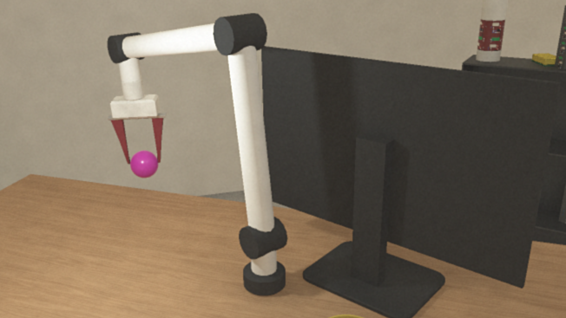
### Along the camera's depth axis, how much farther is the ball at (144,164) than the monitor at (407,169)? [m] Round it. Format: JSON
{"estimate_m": 0.38}

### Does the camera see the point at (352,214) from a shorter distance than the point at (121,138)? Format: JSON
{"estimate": true}

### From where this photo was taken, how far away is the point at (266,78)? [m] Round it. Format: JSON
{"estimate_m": 1.05}

